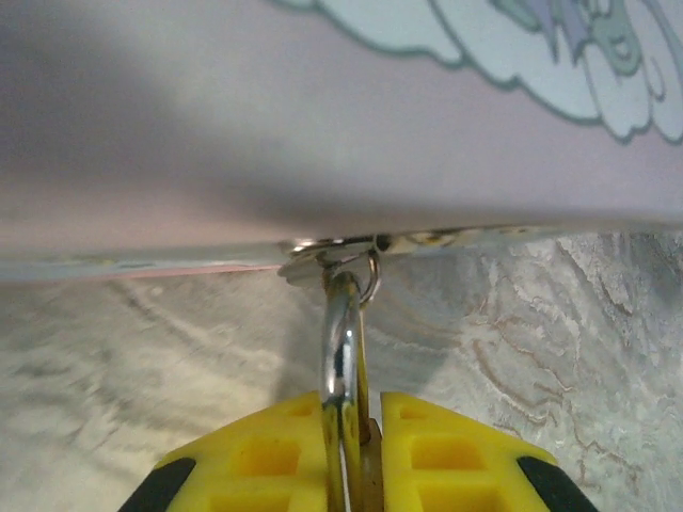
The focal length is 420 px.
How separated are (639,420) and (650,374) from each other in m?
0.03

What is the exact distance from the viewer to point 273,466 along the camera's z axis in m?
0.07

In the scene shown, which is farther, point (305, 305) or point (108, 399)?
point (305, 305)

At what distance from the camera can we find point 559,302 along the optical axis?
7.04 inches

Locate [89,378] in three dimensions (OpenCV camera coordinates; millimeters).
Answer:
(-47, 22, 76)

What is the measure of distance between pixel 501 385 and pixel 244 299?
0.10m

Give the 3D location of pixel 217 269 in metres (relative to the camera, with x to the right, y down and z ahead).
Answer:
(-0.028, 0.003, 0.092)

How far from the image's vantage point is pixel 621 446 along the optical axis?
196 millimetres

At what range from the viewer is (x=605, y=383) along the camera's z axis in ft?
0.64

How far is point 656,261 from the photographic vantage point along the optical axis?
253mm

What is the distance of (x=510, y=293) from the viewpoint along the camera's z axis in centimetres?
15.8

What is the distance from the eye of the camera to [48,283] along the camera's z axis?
0.242 ft

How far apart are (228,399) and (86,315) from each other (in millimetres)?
33

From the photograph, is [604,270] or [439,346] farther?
[604,270]

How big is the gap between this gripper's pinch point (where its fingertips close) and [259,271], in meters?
0.04

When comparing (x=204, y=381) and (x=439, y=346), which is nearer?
(x=204, y=381)

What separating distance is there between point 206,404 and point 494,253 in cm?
11.3

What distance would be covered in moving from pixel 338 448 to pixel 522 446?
0.03 meters

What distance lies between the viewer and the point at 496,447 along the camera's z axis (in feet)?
0.21

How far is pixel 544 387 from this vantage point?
0.16 m

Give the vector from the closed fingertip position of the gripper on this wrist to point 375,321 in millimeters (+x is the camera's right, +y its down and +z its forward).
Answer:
(7, -17, 24)

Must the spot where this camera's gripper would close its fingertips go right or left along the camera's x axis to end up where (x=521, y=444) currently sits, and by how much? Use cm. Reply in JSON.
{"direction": "right", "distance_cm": 2.7}

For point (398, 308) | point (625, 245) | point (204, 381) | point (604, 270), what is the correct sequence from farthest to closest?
point (625, 245)
point (604, 270)
point (398, 308)
point (204, 381)

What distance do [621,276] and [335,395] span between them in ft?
0.70

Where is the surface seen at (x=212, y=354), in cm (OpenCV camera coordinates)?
(-2.9, 2.1, 9.0)

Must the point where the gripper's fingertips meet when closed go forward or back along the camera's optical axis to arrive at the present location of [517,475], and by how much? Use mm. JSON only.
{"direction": "back", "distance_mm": 35}

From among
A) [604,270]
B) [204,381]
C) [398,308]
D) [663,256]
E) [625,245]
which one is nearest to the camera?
[204,381]
